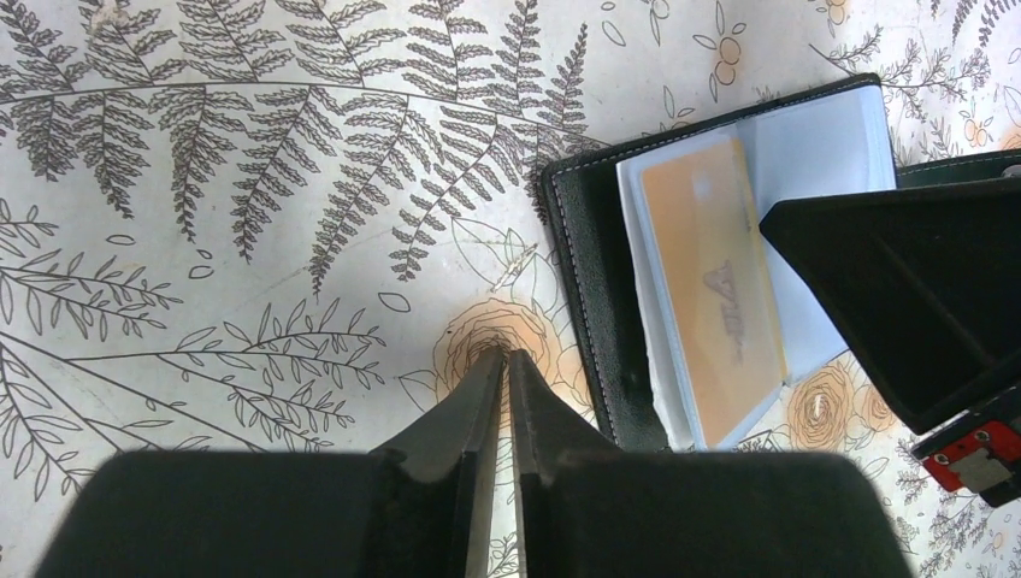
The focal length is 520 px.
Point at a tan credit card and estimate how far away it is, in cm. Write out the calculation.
Pixel: (696, 186)
Edges: (689, 154), (750, 412)
Size in the image = √((750 − 689)² + (412 − 154)²) = 265 px
True size ≈ 9.0 cm
Distance from the camera = focal length × true size ÷ size in the image = 520 × 9.0 ÷ 265 = 17.7 cm
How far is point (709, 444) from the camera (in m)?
0.169
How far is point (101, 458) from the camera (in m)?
0.115
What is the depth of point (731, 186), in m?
0.171
